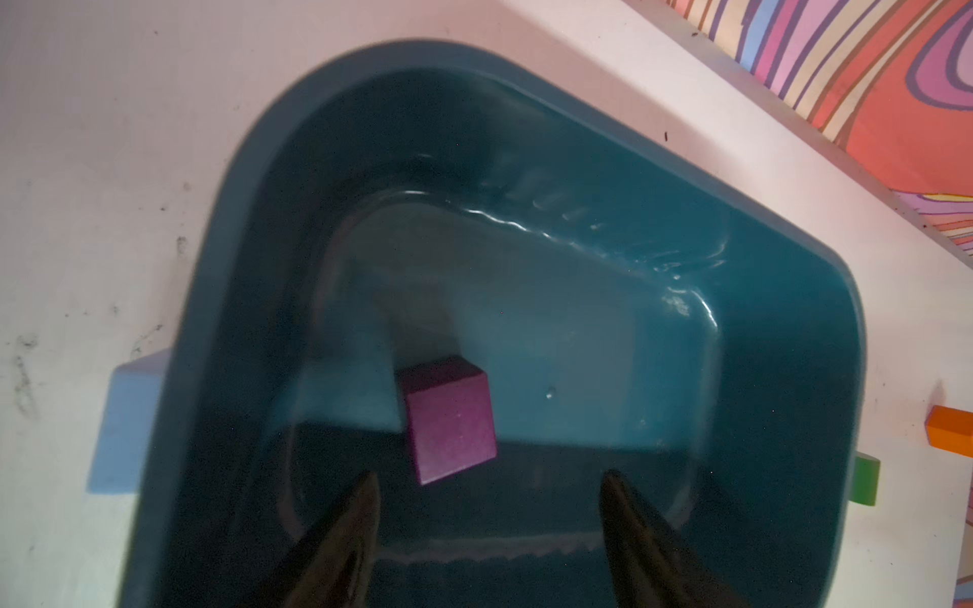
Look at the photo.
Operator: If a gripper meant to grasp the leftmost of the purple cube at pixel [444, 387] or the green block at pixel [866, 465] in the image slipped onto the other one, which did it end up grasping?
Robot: the green block
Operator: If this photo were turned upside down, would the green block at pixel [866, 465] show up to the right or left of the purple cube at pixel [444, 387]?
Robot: left
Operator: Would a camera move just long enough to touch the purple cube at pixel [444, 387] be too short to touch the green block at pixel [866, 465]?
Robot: yes
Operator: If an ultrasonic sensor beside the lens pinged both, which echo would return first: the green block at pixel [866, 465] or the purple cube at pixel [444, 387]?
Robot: the purple cube
